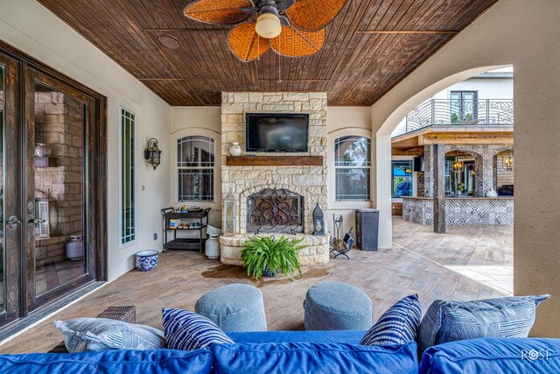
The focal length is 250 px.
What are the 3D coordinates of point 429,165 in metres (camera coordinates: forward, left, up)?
(9.35, -5.57, 0.82)

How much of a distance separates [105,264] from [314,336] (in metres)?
3.22

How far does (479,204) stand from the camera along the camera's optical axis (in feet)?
26.7

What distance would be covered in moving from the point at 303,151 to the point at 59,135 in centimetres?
348

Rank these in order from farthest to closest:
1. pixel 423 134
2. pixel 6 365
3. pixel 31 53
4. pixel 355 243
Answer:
pixel 423 134, pixel 355 243, pixel 31 53, pixel 6 365

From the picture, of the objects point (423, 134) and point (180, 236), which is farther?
point (423, 134)

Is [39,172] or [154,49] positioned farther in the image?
[154,49]

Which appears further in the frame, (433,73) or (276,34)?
(433,73)

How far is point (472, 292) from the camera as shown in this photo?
10.2ft

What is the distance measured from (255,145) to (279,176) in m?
0.73

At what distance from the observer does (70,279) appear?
3006mm

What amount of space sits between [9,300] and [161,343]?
231cm

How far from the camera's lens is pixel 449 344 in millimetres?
883

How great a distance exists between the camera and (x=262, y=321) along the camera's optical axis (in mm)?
2035

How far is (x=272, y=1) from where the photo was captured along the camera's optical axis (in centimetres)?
186

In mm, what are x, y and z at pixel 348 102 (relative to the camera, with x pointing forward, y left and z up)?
(5359, -1469, 1797)

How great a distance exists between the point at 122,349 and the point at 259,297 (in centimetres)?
127

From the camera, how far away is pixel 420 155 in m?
10.6

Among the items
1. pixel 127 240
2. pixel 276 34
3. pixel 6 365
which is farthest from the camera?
pixel 127 240

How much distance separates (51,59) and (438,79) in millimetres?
4466

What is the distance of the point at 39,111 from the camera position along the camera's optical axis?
2586 mm

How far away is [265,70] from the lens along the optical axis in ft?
12.4

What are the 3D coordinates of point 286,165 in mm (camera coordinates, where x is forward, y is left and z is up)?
(4660, -122, 407)
